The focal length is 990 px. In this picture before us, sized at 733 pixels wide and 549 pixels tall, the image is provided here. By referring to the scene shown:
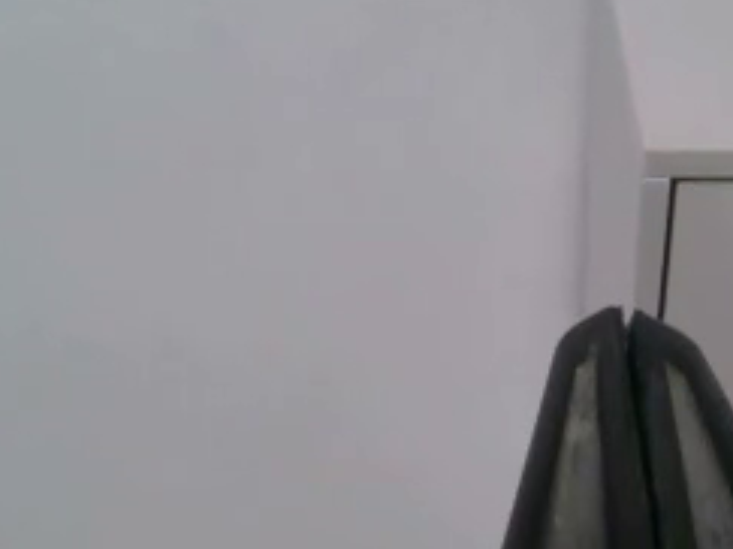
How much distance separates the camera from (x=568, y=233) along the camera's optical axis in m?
0.58

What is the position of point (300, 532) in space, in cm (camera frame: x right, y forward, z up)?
(-5.0, 74.9, -19.6)

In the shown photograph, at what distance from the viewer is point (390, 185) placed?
58.0 centimetres

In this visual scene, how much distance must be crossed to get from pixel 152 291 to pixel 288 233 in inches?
3.83

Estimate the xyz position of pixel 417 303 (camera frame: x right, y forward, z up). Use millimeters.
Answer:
(33, 620, -18)

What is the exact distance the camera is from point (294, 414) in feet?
2.24

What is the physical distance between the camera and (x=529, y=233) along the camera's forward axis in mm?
584

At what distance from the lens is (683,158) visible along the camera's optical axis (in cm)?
26.8

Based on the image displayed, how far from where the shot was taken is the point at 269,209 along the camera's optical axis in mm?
601

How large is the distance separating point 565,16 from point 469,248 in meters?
0.15

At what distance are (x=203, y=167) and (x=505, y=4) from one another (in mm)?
195

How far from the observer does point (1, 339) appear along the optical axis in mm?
674

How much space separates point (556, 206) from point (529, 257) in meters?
0.04

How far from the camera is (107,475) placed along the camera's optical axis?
735 mm

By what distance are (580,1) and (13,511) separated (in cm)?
54.9

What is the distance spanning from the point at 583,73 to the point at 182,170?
0.764ft

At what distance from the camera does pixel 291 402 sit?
678mm

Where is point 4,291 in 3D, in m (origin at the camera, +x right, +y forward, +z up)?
(-0.218, 0.653, -0.013)
